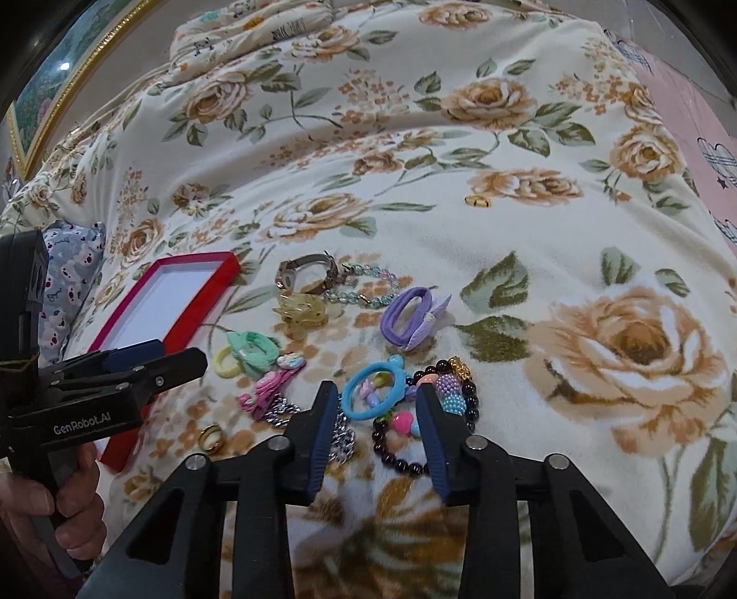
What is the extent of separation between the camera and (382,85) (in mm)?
428

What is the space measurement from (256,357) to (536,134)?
566mm

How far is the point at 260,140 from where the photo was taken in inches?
18.74

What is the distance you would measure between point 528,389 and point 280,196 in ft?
1.52

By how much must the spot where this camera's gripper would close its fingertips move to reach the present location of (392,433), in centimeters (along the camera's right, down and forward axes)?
(0.9, 2.8, 1.8)

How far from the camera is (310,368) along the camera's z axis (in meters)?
0.20

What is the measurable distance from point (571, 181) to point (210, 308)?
0.49m

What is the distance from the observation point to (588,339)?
14.9 cm

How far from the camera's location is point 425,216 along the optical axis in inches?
11.33

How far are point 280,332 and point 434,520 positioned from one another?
186 millimetres

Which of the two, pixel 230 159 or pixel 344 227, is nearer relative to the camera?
pixel 344 227

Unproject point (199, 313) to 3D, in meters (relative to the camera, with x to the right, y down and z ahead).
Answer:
(-0.193, -0.003, 0.271)

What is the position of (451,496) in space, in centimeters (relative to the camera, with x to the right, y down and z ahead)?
(2.1, 4.8, 6.2)

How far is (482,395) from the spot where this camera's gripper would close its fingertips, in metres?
0.06

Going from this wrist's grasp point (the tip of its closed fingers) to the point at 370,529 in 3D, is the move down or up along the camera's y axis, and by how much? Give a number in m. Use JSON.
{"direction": "down", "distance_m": 0.066}

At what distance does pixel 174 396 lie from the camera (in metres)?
0.21

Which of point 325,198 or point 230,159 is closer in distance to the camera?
point 325,198

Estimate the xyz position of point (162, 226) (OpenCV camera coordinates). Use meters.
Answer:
(-0.518, -0.218, 0.528)

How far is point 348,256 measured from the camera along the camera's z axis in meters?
0.28

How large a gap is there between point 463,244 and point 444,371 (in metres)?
0.13

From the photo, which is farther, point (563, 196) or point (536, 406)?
point (563, 196)

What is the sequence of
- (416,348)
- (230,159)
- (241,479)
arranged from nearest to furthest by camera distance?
(241,479) → (416,348) → (230,159)

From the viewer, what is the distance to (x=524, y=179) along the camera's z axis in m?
0.30

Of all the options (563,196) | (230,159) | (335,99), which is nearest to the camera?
(563,196)

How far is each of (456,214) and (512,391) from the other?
20.2 cm

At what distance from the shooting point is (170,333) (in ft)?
0.77

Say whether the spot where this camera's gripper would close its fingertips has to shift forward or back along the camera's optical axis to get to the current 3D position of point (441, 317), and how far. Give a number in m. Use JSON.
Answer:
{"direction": "forward", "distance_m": 0.068}
